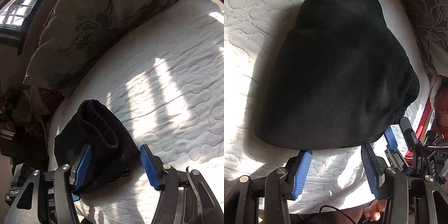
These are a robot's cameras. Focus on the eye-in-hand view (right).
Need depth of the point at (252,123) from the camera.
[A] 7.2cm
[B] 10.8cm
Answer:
B
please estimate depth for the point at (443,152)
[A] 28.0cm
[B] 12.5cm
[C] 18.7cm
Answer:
C
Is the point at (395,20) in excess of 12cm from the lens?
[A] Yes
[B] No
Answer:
A
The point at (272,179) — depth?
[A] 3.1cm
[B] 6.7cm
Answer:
B
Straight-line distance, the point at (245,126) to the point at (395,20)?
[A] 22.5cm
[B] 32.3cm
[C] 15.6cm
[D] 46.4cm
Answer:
B
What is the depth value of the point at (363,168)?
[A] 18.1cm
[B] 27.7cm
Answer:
B
